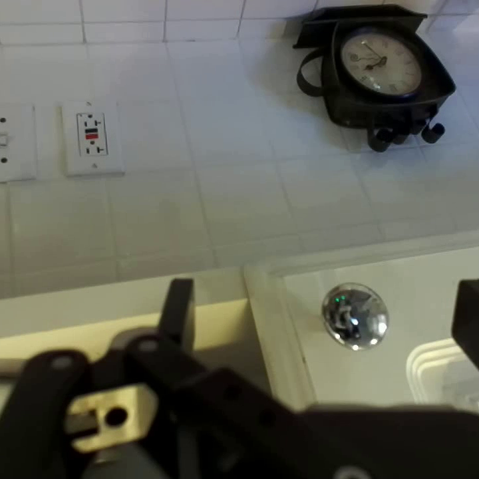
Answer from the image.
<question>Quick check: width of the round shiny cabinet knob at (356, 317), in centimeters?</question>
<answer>Just about 2.8 cm.</answer>
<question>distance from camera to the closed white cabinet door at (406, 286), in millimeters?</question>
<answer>Approximately 241 mm.</answer>
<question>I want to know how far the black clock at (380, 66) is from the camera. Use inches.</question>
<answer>Close to 27.5 in.</answer>
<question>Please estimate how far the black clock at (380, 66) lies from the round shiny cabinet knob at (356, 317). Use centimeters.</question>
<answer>Best guess: 58.3 cm.</answer>
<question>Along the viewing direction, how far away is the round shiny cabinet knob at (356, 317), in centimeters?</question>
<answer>Estimated at 21.3 cm.</answer>
